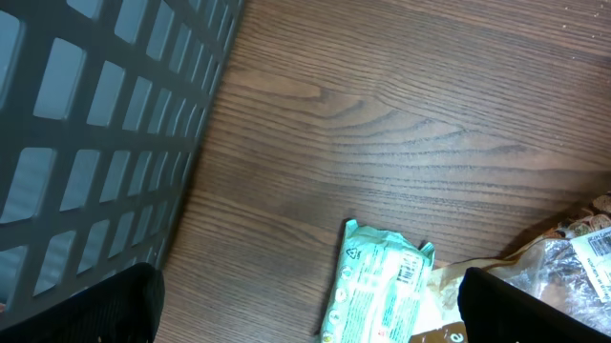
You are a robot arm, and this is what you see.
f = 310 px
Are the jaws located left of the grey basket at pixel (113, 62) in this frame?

No.

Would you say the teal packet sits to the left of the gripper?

No.

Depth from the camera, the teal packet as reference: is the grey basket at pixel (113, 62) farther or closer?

Closer.

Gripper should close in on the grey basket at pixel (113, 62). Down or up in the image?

Up.

